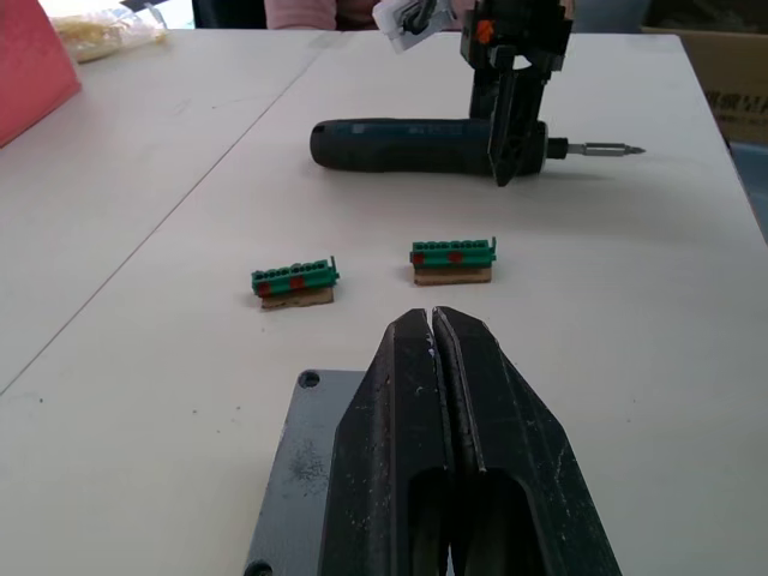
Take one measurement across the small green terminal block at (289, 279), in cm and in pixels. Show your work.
True size ~ 4.7 cm
Opposite edges: (252, 287), (337, 270)
Size in the image = sqrt((337 - 252)**2 + (287 - 270)**2) = 87 px
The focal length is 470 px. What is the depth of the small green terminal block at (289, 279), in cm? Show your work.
Distance from the camera = focal length * true size / size in the image = 470 * 4.7 / 87 = 25.4 cm
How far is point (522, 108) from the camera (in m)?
0.286
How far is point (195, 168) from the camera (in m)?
0.373
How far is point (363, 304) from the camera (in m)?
0.259
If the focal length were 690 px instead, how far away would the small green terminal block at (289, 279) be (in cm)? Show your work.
Distance from the camera = focal length * true size / size in the image = 690 * 4.7 / 87 = 37.3 cm
